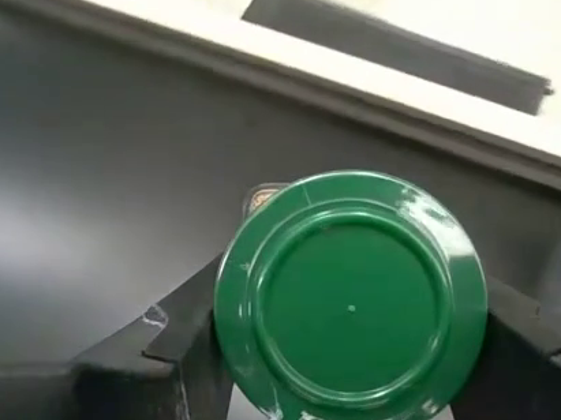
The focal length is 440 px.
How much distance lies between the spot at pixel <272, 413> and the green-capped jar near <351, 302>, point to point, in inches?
Approx. 0.9 inches.
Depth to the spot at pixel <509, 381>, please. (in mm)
Approx. 66 millimeters.
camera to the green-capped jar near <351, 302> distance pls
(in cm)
Approx. 7.3 centimeters.
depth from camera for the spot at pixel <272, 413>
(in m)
Approx. 0.074 meters.
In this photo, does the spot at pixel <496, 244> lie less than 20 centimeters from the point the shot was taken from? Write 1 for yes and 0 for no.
0
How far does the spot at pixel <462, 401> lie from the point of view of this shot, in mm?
Approx. 81 millimeters.
